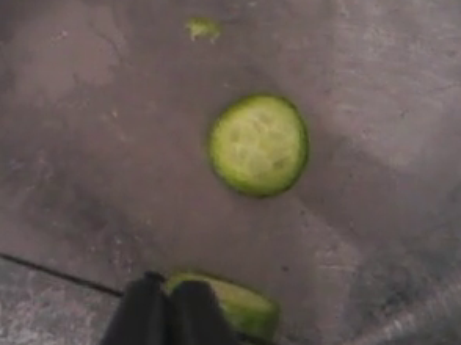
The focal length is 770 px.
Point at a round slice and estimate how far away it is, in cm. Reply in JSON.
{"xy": [259, 148], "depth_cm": 19.2}
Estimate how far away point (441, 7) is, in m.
0.203
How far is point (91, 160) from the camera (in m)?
0.194
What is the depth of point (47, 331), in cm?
18.7
